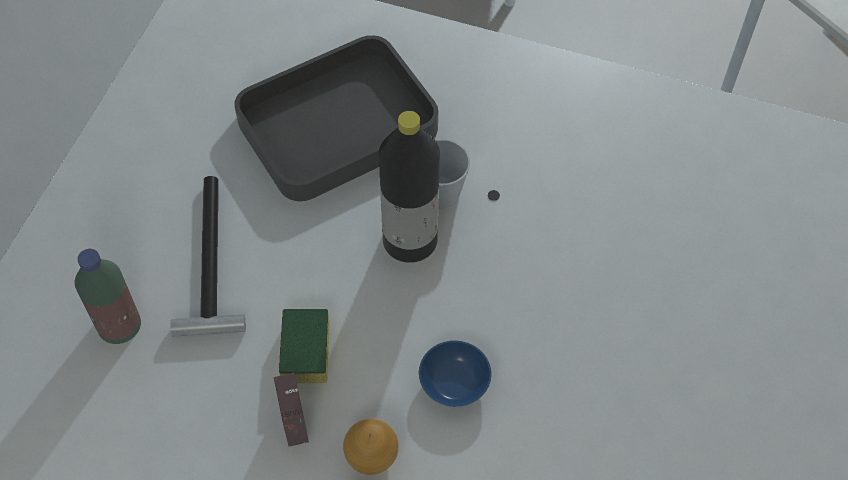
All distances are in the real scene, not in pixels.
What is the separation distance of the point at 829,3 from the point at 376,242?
1179 mm

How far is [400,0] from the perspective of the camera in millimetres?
3038

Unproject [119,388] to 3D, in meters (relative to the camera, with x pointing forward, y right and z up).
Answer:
(1.730, -0.451, -0.220)

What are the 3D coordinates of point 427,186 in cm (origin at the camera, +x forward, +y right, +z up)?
(168.3, 0.5, 7.7)

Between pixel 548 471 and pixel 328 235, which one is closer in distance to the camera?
pixel 548 471

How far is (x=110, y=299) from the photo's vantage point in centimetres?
166.3

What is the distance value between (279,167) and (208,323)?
0.32 metres

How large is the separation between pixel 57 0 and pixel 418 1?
93.7 centimetres

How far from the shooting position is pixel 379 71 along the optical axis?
2.05 meters

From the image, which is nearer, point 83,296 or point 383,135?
point 83,296

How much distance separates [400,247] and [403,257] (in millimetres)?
29

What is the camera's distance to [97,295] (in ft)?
5.41

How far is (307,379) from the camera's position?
5.653ft

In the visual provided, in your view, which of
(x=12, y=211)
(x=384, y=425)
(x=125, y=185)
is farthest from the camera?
(x=12, y=211)

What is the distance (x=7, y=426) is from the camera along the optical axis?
5.568 ft

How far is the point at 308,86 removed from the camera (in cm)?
203.1

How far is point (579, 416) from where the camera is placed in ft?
5.61
